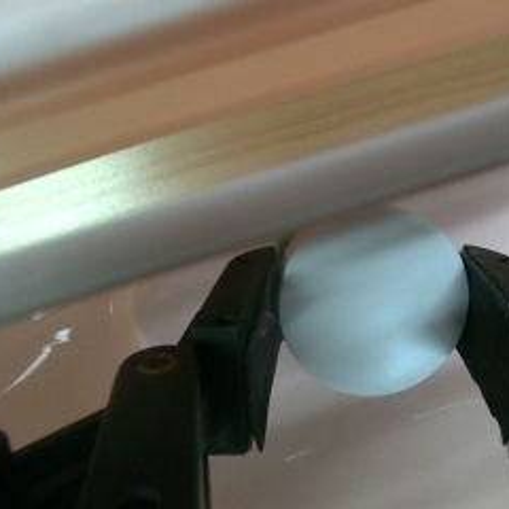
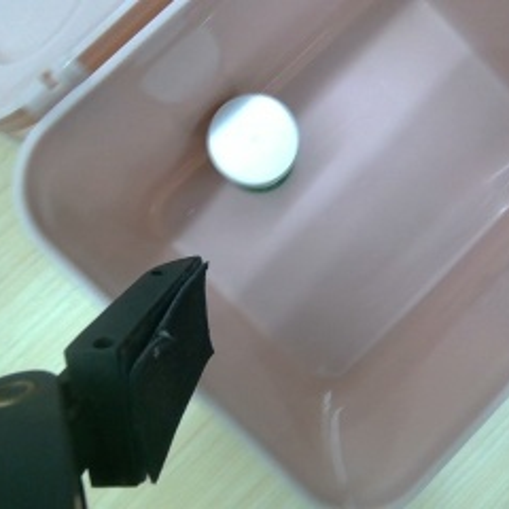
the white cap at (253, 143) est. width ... 4.0 centimeters
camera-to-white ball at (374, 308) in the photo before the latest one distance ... 9.2 centimeters
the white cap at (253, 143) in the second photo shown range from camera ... 20.5 centimeters
